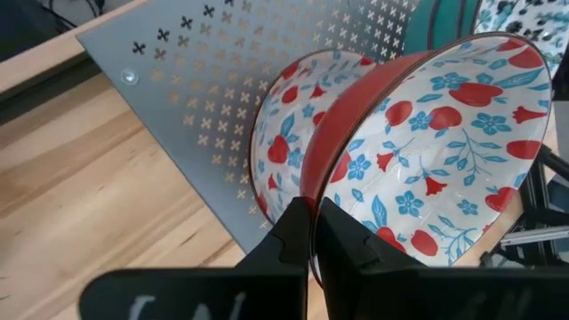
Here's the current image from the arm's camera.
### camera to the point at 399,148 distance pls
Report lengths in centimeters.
14.9 cm

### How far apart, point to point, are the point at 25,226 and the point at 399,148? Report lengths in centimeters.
34.5 cm

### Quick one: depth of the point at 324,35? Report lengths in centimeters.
21.6 cm

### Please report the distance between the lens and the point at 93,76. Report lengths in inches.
11.0 in

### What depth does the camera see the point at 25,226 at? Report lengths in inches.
10.9 in

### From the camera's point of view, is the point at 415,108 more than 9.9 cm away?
yes

